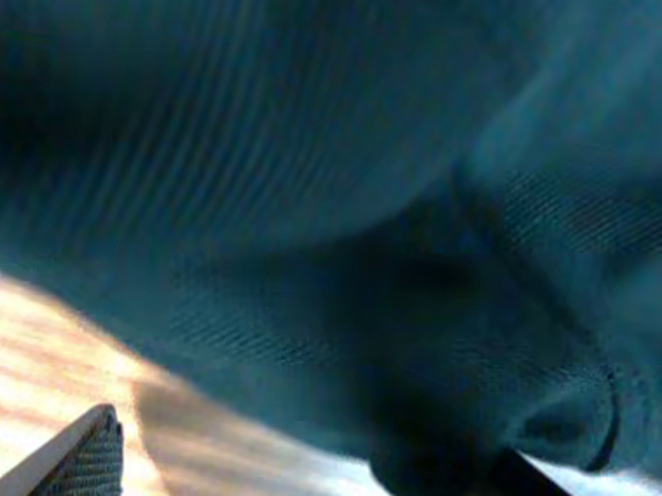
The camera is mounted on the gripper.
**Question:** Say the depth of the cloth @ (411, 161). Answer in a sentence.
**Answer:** The image puts the cloth at a depth of 3.7 inches.

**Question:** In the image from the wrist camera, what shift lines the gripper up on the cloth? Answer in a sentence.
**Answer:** The gripper is lined up with the cloth once it moves 0.9 inches to the right and 1.6 inches up.

